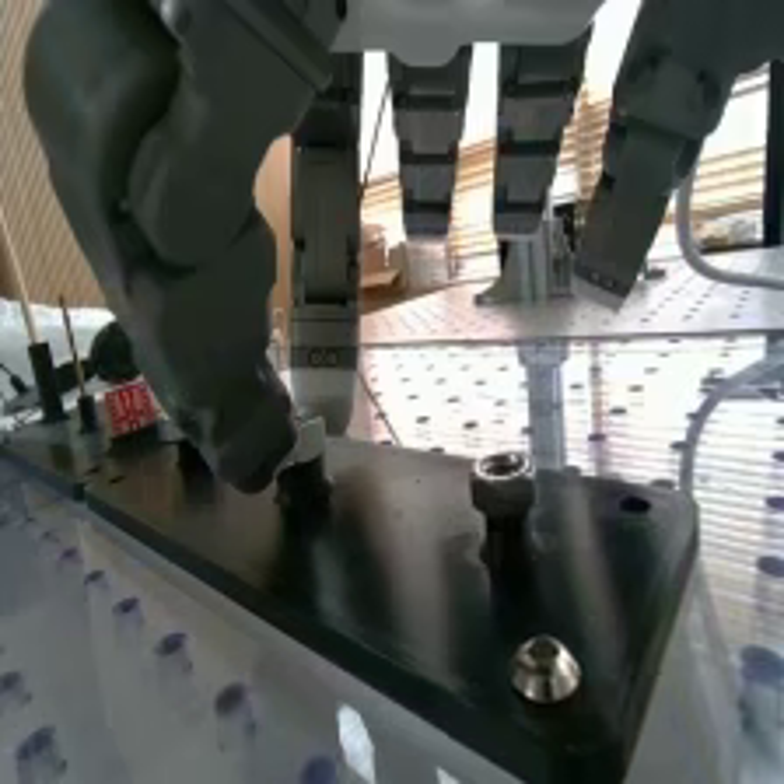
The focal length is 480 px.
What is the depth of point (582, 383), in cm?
21.5
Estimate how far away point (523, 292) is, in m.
0.488
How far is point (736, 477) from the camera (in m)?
0.123
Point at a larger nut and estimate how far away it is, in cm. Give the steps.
Position in the image: (502, 484)
Endpoints: (504, 453), (504, 516)
Size in the image = 516 - 453 = 63 px
True size: about 1.2 cm
Depth = focal length * true size / size in the image = 480 * 1.2 / 63 = 9.1 cm
